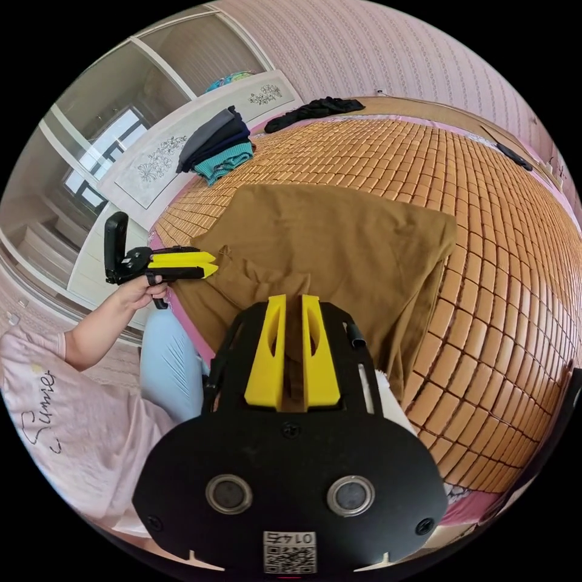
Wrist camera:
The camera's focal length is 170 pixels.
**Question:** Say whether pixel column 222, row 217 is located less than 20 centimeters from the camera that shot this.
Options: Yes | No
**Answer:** No

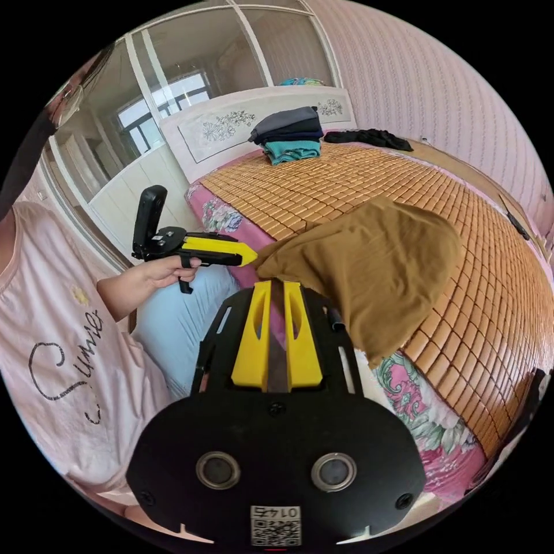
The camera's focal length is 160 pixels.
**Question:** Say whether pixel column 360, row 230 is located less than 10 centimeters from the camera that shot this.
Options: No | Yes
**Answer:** No

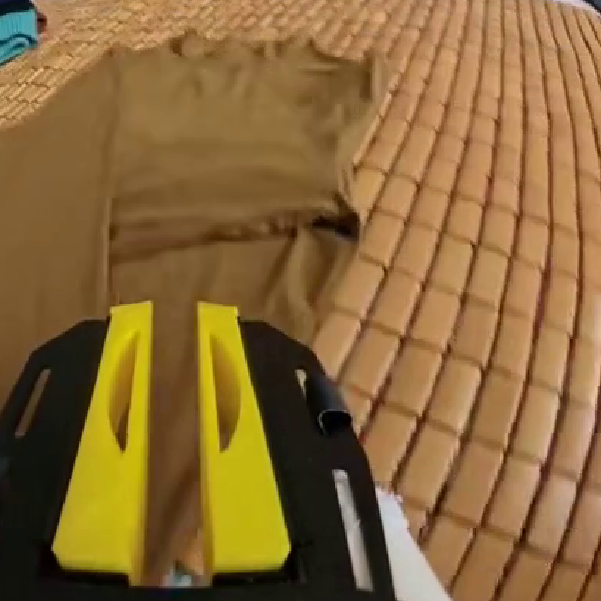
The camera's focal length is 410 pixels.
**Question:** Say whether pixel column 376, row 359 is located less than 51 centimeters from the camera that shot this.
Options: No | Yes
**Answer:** Yes

